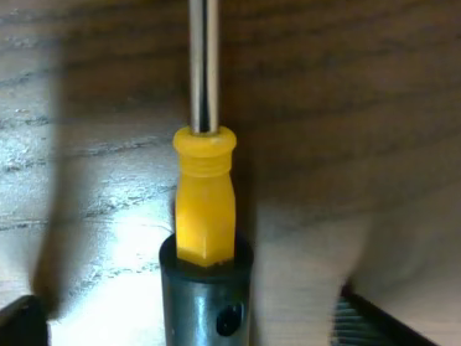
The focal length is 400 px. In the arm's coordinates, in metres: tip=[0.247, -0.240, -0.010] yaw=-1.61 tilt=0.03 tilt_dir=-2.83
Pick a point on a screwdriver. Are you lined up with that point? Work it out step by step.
Screwdriver: pixel (205, 252)
Spot straight below the gripper: (182, 328)
Error right in the image ≈ 0.004 m
Error up in the image ≈ 0.030 m
Image right, in the arm's axes = (cos(yaw), sin(yaw)) = (cos(-1.61), sin(-1.61)) = (-0.039, -0.999)
Image up, in the arm's axes = (-sin(yaw), cos(yaw)) = (0.999, -0.039)
Move = error right × image right + error up × image up = 0.004 × (-0.039, -0.999) + 0.030 × (0.999, -0.039) = (0.030, -0.005) m
Goal = tip + move = (0.247, -0.240) + (0.030, -0.005) = (0.277, -0.245) m
Length of the move = √(0.030² + (-0.005)²) = 0.030 m
Lined up (within 0.02 m)? 0.030 ≥ 0.02, so no
